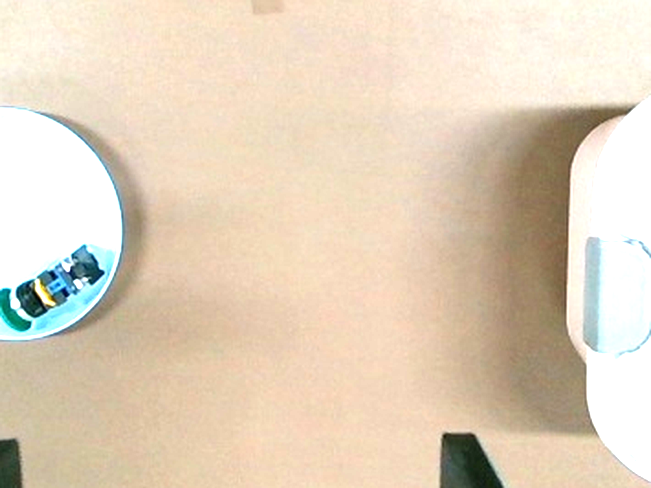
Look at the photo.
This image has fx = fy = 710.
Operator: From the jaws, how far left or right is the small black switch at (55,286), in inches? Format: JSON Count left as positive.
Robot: {"left_in": 6.3}
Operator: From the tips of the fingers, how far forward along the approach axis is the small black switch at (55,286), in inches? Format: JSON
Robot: {"result_in": 14.5}
